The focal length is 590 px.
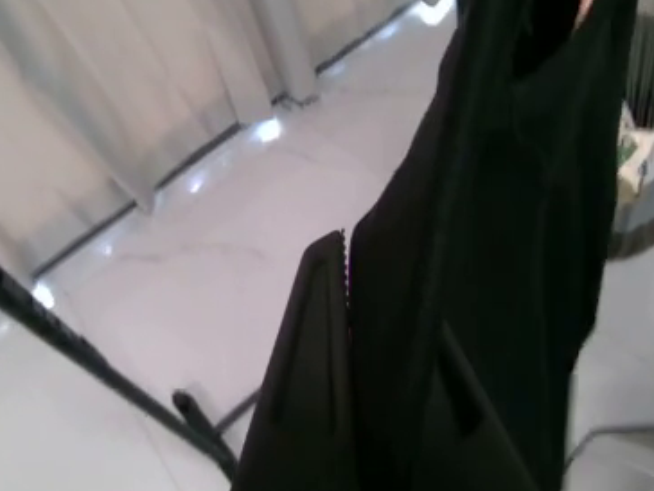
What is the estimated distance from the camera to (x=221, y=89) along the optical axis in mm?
1616

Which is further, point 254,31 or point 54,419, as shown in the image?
point 254,31

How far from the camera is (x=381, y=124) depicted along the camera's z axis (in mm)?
1580

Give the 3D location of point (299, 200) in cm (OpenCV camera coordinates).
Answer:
(-7.1, -11.3, 149.1)

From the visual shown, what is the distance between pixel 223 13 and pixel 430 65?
0.59 meters

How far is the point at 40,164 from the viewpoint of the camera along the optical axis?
1405mm

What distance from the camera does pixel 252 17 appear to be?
150.4cm

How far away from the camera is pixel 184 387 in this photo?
124.5 centimetres

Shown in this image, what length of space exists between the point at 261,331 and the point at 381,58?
3.013 ft

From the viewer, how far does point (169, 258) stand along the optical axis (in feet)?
4.83

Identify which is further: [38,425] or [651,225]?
[38,425]

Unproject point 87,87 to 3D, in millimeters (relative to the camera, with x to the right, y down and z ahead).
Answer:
(-568, -375, 1377)

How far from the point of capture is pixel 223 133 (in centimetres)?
166.7

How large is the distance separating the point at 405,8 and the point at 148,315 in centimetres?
119.5

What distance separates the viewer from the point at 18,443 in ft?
4.09

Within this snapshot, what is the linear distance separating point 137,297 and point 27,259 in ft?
1.08

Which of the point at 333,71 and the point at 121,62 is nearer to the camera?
the point at 121,62

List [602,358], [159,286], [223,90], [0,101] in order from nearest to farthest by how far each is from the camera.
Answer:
[602,358] < [0,101] < [159,286] < [223,90]

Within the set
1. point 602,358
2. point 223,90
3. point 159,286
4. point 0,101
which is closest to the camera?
point 602,358

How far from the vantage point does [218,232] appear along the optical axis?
1488mm

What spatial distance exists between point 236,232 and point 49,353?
1.767 feet

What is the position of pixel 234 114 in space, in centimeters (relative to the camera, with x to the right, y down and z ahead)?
(-26.1, -36.9, 165.8)

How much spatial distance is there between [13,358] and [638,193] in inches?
54.23
